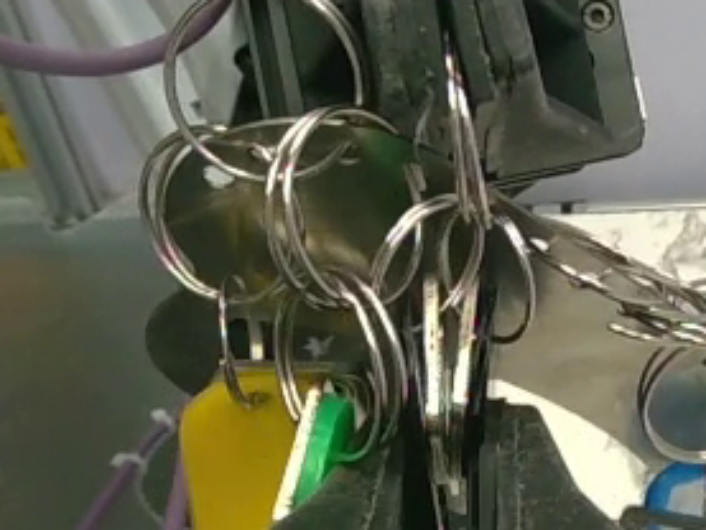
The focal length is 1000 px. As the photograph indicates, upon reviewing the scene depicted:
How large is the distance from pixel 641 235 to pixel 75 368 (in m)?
0.38

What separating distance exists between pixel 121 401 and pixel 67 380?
4.5 centimetres

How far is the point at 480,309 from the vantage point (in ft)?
0.44

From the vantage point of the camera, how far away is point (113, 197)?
32.31 inches

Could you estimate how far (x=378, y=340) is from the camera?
0.420 ft

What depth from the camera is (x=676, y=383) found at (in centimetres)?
16.5

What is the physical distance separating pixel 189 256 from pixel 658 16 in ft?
1.93

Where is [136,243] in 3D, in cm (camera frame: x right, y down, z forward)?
(-15.5, -1.5, 76.3)

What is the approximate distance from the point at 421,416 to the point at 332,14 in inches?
3.08

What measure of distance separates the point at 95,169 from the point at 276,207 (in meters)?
0.70

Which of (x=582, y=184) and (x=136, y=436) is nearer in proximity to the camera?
(x=136, y=436)

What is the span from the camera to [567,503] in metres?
0.10

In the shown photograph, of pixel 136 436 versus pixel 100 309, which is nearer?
pixel 136 436

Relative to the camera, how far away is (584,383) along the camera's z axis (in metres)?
0.16

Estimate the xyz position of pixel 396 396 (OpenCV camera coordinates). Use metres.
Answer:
(0.006, 0.017, 0.127)

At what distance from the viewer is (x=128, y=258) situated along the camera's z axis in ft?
2.46

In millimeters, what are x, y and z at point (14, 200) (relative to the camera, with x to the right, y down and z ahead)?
(-265, -51, 843)

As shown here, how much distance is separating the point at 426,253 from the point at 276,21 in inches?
2.93

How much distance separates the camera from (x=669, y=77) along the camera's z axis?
2.241 feet

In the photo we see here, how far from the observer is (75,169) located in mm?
795
